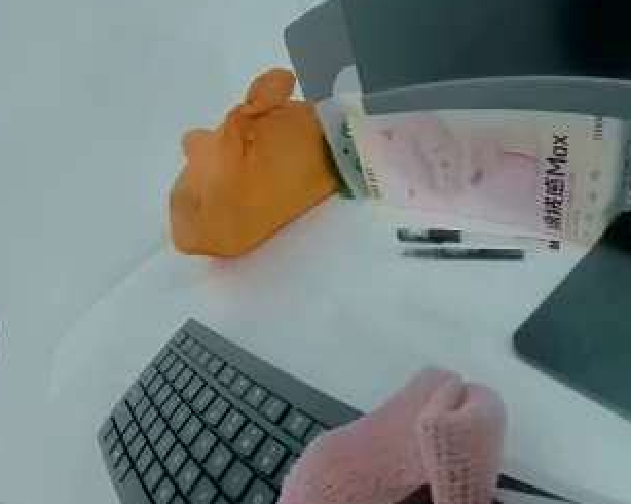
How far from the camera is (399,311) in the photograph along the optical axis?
0.21 metres

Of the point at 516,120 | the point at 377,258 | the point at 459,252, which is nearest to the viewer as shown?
the point at 516,120

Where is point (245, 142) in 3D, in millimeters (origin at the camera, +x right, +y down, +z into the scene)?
(-93, -139, 433)

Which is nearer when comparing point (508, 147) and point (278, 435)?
point (278, 435)

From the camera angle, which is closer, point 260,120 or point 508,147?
point 508,147

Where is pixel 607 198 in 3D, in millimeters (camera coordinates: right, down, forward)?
(192, -52, 157)

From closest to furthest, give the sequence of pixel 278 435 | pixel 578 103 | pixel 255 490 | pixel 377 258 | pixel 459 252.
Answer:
pixel 578 103 → pixel 255 490 → pixel 278 435 → pixel 459 252 → pixel 377 258

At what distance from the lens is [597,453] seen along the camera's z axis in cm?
7.5

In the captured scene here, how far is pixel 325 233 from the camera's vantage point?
37.6 centimetres

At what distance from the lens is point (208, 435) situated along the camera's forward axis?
0.562 feet

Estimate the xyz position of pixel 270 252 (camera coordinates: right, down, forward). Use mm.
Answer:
(-54, 0, 399)

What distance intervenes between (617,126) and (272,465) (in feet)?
0.90

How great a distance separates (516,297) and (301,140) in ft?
1.16

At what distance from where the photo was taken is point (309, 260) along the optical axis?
0.34 metres

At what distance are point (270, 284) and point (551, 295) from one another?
0.26 meters

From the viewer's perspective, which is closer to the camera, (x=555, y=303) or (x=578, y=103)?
(x=578, y=103)

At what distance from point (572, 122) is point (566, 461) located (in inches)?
8.06

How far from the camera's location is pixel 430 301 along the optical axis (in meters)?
0.21

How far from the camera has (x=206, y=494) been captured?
0.14 m

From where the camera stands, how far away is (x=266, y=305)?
0.30m

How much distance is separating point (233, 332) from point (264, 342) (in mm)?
48

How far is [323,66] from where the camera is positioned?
1.514 ft

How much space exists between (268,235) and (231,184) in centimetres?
7.9
